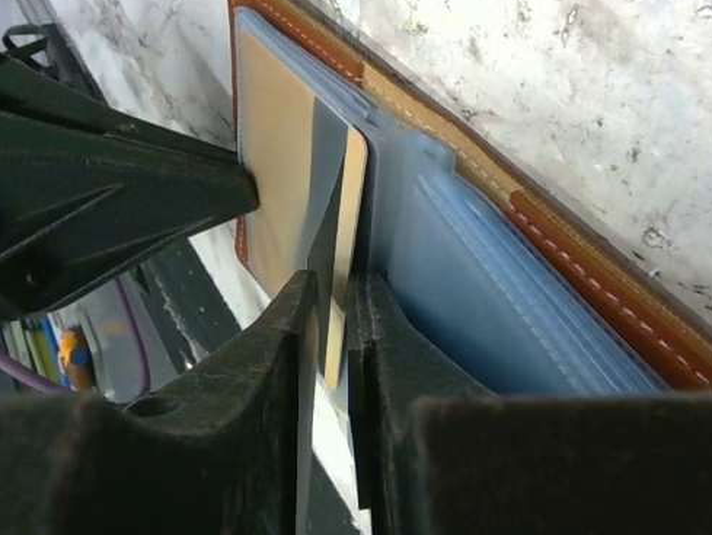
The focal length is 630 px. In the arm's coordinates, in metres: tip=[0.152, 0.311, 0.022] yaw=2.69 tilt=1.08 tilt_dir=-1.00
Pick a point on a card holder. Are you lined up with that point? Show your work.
Card holder: at (661, 330)
Where the gripper would land if lowered vertically: (370, 270)
Offset right in the picture ≈ 0.075 m
Offset up in the picture ≈ 0.026 m, ignoring height (the point only appears below the landing spot because of the viewpoint)
Picture right, in the arm's axes = (cos(yaw), sin(yaw)) = (cos(2.69), sin(2.69)) = (-0.900, 0.436)
Picture up, in the arm's axes = (-sin(yaw), cos(yaw)) = (-0.436, -0.900)
Move = offset right × picture right + offset up × picture up = 0.075 × (-0.900, 0.436) + 0.026 × (-0.436, -0.900) = (-0.079, 0.009) m
Goal = tip + move = (0.152, 0.311) + (-0.079, 0.009) = (0.073, 0.320) m
Distance to move = √((-0.079)² + 0.009²) = 0.080 m
Lined up (within 0.02 m)? 0.080 ≥ 0.02, so no
